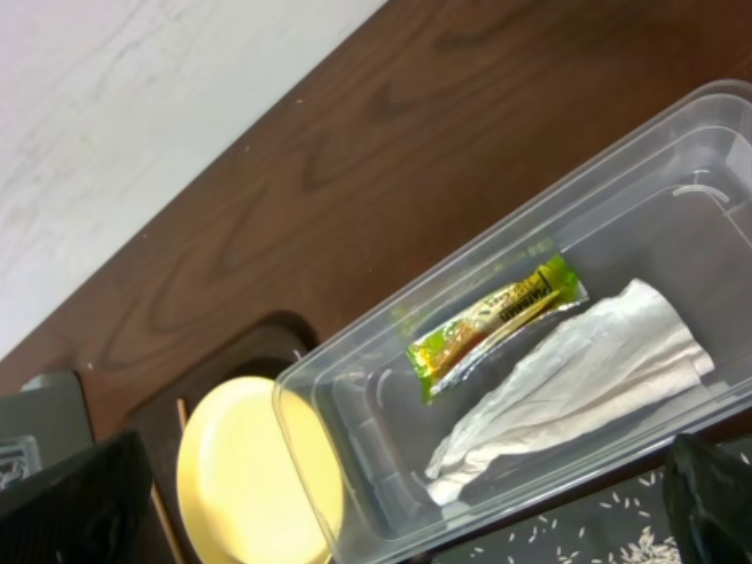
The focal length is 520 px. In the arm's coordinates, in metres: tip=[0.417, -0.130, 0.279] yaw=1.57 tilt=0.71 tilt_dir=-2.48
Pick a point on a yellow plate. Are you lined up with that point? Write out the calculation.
Yellow plate: at (246, 511)
Spot straight below the gripper: (596, 385)
Error right in the picture ≈ -0.308 m
Error up in the picture ≈ -0.128 m
Picture right, in the arm's axes = (cos(yaw), sin(yaw)) = (cos(1.57), sin(1.57)) = (0.001, 1.000)
Picture up, in the arm's axes = (-sin(yaw), cos(yaw)) = (-1.000, 0.001)
Move = error right · picture right + error up · picture up = -0.308 · (0.001, 1.000) + (-0.128) · (-1.000, 0.001) = (0.128, -0.308) m
New position = tip + move = (0.417, -0.130) + (0.128, -0.308) = (0.545, -0.438) m
Distance to move = √(0.128² + (-0.308)²) = 0.334 m
Lined up (within 0.02 m)? 0.334 ≥ 0.02, so no
